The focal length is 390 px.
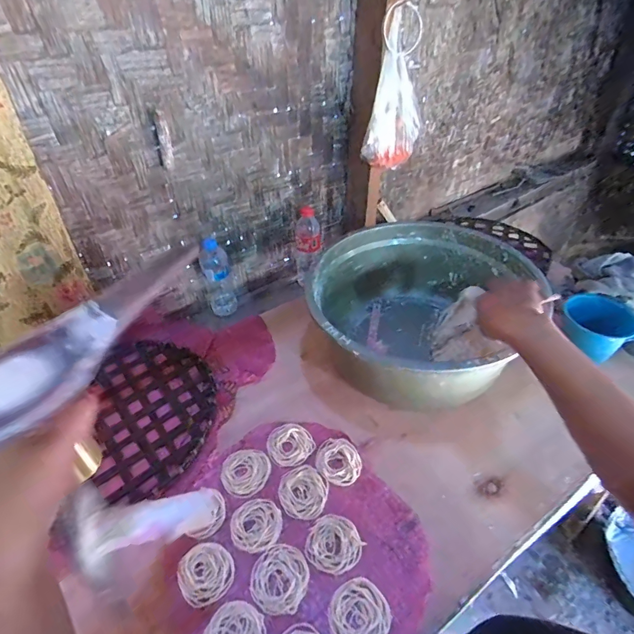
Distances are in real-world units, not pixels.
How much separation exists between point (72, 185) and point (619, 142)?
2.02 meters

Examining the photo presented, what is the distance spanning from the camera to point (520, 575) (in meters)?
1.30

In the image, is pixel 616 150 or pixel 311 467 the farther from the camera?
pixel 616 150

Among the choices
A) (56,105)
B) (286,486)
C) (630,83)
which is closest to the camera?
(286,486)

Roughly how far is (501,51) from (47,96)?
1226mm

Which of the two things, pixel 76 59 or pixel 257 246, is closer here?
pixel 76 59

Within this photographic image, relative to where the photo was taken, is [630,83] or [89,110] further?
[630,83]

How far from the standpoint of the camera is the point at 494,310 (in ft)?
1.62

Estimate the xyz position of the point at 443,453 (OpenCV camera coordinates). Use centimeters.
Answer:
(20.7, 22.4, 64.7)

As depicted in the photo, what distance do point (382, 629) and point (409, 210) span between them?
116.6cm

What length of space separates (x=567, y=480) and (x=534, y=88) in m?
1.36

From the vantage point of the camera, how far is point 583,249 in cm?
191.1

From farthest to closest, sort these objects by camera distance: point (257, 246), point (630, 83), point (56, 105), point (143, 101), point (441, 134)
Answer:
point (630, 83) → point (441, 134) → point (257, 246) → point (143, 101) → point (56, 105)

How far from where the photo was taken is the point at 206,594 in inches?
19.89

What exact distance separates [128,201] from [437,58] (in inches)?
34.64

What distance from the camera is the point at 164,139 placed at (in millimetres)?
772

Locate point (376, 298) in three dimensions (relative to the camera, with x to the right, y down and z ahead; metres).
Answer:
(0.141, -0.044, 0.931)

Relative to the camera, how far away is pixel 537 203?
168.0 centimetres

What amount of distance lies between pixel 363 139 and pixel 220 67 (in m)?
0.36

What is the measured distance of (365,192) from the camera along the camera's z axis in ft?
3.53

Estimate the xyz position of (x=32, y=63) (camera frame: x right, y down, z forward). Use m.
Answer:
(-0.455, -0.405, 0.631)

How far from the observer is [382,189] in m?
1.20

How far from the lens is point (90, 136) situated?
2.383 ft
